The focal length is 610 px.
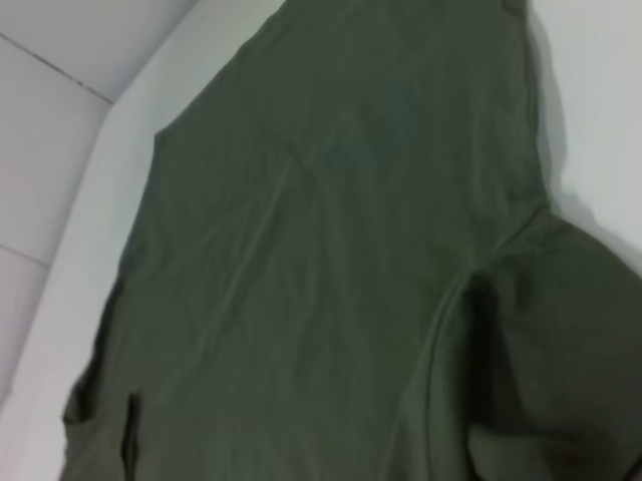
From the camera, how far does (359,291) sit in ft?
1.113

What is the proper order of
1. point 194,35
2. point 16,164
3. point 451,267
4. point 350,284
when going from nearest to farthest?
point 451,267
point 350,284
point 194,35
point 16,164

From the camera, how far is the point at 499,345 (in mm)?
249

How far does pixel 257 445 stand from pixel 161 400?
153 millimetres

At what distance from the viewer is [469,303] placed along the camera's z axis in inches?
10.56

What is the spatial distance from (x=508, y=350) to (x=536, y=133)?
0.111 m

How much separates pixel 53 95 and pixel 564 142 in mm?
1108

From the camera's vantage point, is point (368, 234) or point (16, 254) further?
point (16, 254)

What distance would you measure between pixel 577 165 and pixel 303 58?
35.0 cm

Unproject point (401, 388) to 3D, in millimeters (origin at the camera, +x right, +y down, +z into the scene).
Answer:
(35, 67, 281)

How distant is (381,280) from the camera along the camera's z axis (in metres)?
0.329

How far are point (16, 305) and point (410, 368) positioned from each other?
868mm

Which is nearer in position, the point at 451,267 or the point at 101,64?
the point at 451,267

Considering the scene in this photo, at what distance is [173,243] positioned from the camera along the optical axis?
24.10 inches

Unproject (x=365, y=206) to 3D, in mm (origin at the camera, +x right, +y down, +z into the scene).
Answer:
(24, -22, 373)

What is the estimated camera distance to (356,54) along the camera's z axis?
47.9cm

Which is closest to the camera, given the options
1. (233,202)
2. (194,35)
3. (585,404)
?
(585,404)

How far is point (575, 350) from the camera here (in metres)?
0.224

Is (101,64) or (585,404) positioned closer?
(585,404)

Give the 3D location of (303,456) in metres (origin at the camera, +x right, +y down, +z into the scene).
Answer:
(-0.012, 0.110, 0.315)

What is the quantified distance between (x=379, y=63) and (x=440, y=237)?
0.188 metres

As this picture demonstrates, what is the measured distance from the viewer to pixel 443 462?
0.244m

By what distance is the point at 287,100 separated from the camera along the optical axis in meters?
0.546
